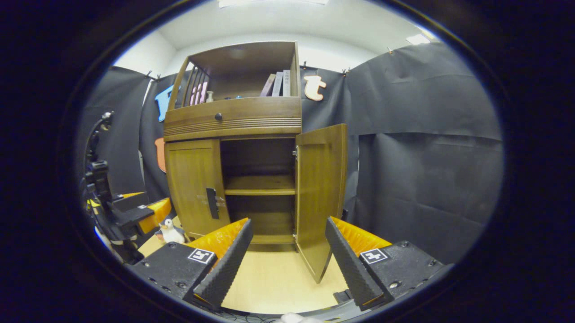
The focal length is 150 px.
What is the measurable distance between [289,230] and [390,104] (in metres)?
1.025

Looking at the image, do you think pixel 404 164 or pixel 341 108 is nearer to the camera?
pixel 404 164

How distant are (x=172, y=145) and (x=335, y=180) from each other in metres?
0.584

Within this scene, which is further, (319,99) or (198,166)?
(319,99)

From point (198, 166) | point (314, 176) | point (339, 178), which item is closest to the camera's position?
point (339, 178)

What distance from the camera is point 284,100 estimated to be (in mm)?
449

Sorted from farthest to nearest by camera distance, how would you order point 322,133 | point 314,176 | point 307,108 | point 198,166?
point 307,108 > point 198,166 > point 314,176 > point 322,133

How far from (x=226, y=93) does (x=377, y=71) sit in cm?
108.5

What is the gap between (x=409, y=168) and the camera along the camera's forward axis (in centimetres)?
58.3

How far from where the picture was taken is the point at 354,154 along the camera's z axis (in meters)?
1.122

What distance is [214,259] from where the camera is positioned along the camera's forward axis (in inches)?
2.61

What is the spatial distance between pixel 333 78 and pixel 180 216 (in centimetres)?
160.1

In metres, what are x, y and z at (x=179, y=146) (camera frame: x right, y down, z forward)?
(-0.420, -0.079, 0.433)

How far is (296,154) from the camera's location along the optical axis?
49.0 centimetres

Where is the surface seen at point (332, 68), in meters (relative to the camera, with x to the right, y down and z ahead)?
(0.432, -1.070, 1.051)

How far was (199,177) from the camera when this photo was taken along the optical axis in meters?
0.464

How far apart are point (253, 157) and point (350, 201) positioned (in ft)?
2.989

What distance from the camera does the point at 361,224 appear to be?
970 mm

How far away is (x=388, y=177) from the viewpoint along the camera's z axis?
736 mm

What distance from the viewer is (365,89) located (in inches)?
33.34

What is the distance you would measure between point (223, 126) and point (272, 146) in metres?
0.415

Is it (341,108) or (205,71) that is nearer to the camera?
(205,71)

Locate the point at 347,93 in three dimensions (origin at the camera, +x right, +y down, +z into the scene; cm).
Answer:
(54.2, -73.3, 107.7)
